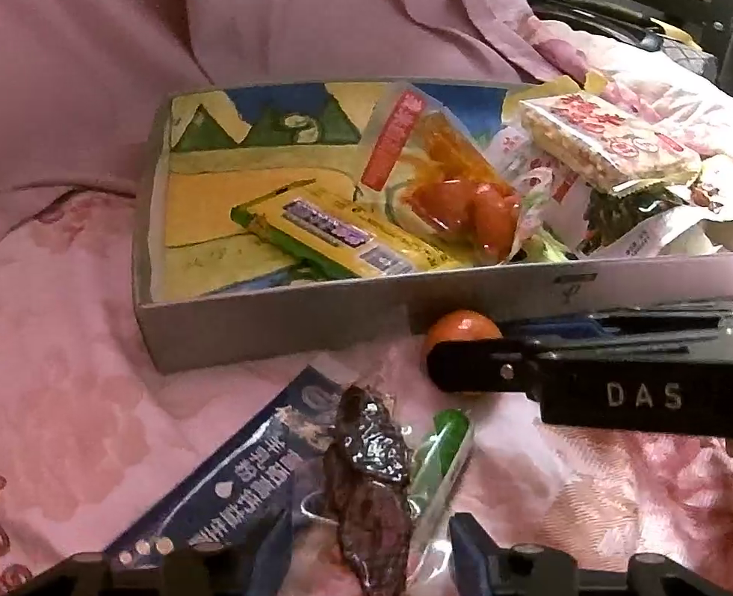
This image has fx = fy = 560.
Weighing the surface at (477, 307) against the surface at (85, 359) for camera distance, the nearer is the surface at (85, 359).
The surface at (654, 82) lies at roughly 49.1 centimetres from the camera.
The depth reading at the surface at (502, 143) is 36.4 centimetres.
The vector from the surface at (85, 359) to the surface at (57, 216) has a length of 13.0 centimetres.
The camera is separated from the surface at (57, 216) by 28.7 centimetres.
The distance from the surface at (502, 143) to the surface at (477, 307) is 17.7 centimetres.
